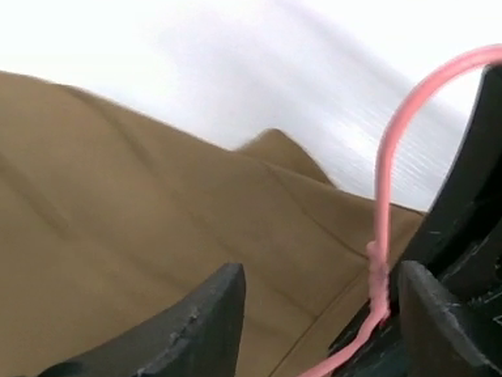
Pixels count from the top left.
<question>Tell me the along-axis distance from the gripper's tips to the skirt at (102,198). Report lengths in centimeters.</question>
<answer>Roughly 7.8cm ahead of the tips.</answer>
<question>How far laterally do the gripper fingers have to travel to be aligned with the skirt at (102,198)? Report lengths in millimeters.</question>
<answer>About 105mm left, I think.</answer>
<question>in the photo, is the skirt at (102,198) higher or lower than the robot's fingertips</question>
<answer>The skirt at (102,198) is higher in the photo.</answer>
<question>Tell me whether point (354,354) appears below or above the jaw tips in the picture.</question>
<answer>Point (354,354) appears below the jaw tips in the picture.</answer>
